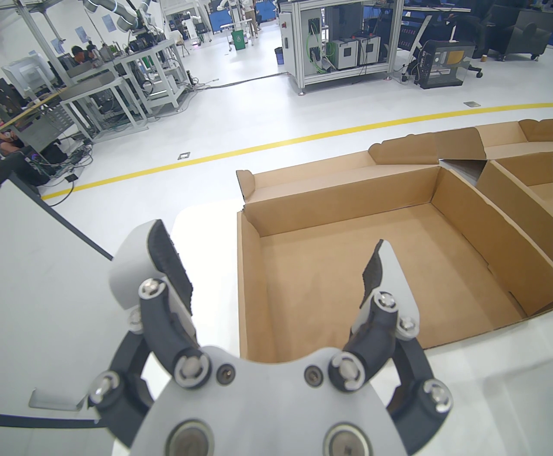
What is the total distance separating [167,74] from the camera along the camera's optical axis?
10.797 feet

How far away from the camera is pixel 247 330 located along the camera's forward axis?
200 mm

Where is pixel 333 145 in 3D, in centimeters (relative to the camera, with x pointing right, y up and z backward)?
(57.5, 76.5, -184.6)

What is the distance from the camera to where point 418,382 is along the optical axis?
0.064m

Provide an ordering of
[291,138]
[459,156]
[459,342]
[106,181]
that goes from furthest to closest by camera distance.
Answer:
[106,181] > [291,138] > [459,156] > [459,342]

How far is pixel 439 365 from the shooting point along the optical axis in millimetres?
203

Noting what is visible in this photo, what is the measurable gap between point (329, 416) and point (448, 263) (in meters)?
0.311

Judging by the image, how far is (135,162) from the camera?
2.394 m

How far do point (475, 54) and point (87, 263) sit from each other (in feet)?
16.018

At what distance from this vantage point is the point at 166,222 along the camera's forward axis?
157.1 cm

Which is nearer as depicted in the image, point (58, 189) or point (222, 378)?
point (222, 378)

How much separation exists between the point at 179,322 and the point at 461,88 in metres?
3.626

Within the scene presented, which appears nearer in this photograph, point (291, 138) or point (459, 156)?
point (459, 156)

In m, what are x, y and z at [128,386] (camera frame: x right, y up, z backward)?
(-0.047, -0.052, -0.065)

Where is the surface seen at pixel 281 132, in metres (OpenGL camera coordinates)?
(0.132, 1.044, -2.187)

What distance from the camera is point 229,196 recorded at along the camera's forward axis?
1.646 meters

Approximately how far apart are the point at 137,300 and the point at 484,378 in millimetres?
316

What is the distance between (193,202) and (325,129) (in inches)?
58.41

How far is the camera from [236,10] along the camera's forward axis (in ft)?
15.862

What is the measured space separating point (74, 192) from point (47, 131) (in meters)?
1.319

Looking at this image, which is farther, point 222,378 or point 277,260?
point 277,260

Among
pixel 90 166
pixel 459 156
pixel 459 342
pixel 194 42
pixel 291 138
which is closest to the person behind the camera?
pixel 459 342

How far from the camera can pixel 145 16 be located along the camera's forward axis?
110.60 inches
